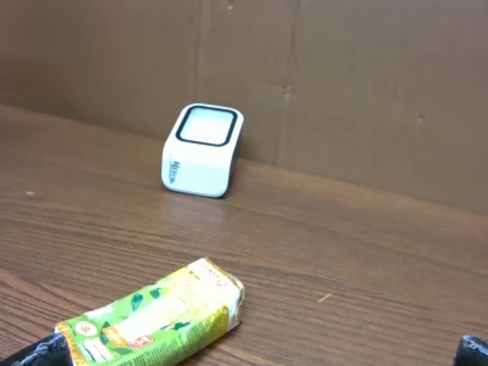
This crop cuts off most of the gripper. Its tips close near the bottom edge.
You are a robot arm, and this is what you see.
How far from the tips of my gripper is the green snack packet near (x=132, y=337)? Use inches. 7.8 in
